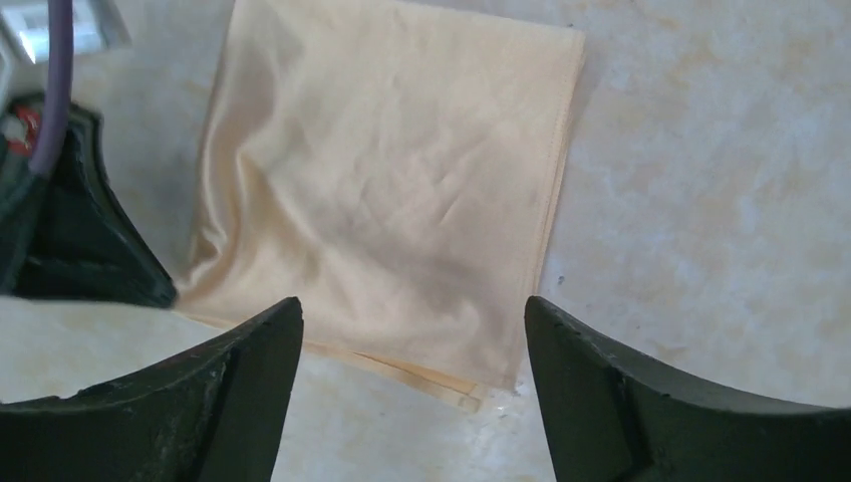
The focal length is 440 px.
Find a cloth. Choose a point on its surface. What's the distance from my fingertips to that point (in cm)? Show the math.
Where the fingertips would meet: pixel (414, 303), depth ≈ 14.9 cm
Cloth: pixel (385, 146), depth ≈ 30.3 cm
Forward = object depth - fingertip depth = 30.3 - 14.9 = 15.4 cm
Right of the fingertips ≈ -2.4 cm
Down from the fingertips ≈ -8.9 cm
Straight-line distance = √(forward² + right² + down²) = √(15.4² + (-2.4)² + (-8.9)²) = 17.9 cm
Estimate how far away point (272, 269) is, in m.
0.310
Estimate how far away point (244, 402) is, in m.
0.097
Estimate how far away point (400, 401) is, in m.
0.301
